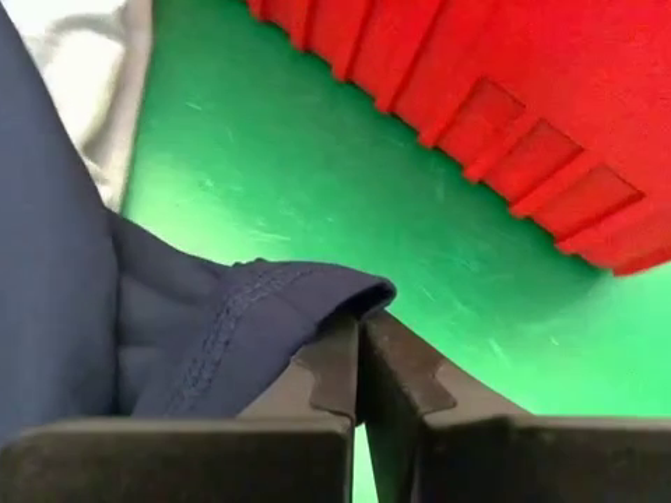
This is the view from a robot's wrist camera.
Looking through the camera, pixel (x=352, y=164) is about 25.5 centimeters away.
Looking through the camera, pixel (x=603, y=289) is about 26.1 centimeters away.
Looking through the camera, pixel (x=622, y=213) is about 21.8 centimeters away.
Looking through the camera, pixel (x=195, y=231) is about 21.8 centimeters away.
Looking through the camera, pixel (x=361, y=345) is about 8.8 centimeters away.
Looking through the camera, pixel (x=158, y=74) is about 25.0 centimeters away.
